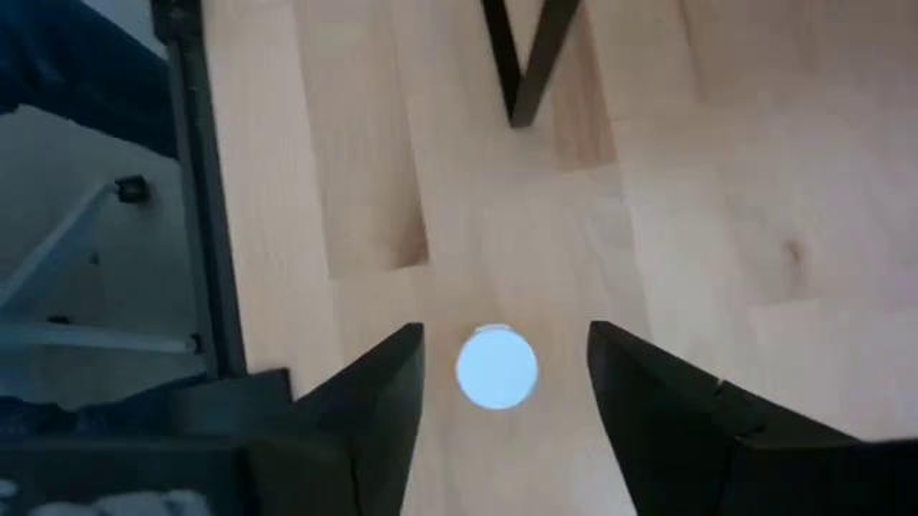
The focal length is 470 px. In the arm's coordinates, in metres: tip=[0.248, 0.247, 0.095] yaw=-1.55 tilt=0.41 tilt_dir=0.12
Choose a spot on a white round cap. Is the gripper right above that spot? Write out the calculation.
White round cap: at (495, 364)
Going straight down, the gripper lands at: (501, 325)
Offset right in the picture ≈ -0.001 m
Offset up in the picture ≈ -0.012 m
Picture right, in the arm's axes = (cos(yaw), sin(yaw)) = (cos(-1.55), sin(-1.55)) = (0.021, -1.000)
Picture up, in the arm's axes = (-sin(yaw), cos(yaw)) = (1.000, 0.021)
Move = offset right × picture right + offset up × picture up = -0.001 × (0.021, -1.000) + (-0.012) × (1.000, 0.021) = (-0.012, 0.001) m
Goal = tip + move = (0.248, 0.247) + (-0.012, 0.001) = (0.236, 0.248) m
Length of the move = √((-0.012)² + 0.001²) = 0.012 m
Lined up (within 0.02 m)? 0.012 < 0.02, so yes
